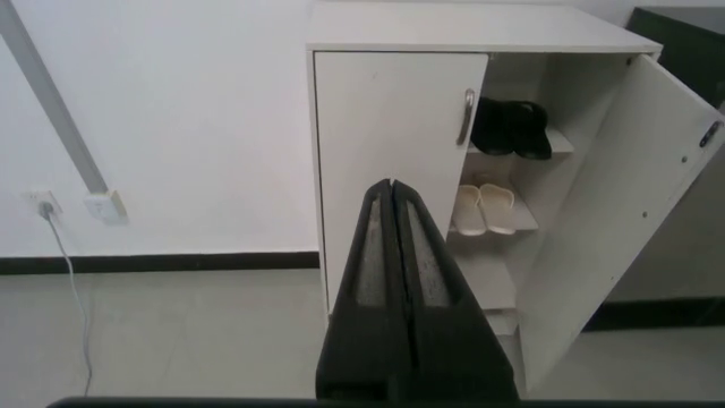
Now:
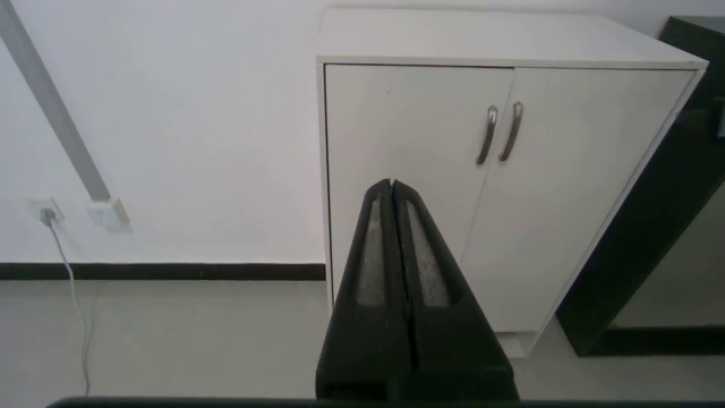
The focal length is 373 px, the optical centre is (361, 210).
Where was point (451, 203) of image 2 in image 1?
[435, 182]
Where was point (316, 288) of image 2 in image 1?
[310, 275]
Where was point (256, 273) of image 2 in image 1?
[252, 262]
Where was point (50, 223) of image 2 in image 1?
[48, 217]
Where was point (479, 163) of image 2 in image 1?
[459, 144]
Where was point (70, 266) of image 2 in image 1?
[70, 260]
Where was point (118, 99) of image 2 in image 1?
[115, 92]
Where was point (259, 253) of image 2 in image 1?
[255, 242]
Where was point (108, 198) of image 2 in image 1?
[105, 191]
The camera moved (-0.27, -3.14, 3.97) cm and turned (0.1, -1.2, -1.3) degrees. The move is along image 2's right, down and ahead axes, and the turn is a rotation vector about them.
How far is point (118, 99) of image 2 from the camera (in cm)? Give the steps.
In image 1: (115, 92)
Lens distortion: small
With the camera's turn undone = (115, 92) rotated by (-0.1, 1.2, 1.3) degrees = (129, 89)
Parallax in x = 129 - 118 = 11 px
Pixels from centre = 129 - 361 = -232 px
Depth = (focal length * move right - pixels from centre * move ahead) / parallax = (373 * (-0.27) - (-232) * 3.97) / 11 = (-100.71 - (-921.04)) / 11 = 820.33 / 11 = 74.6 cm
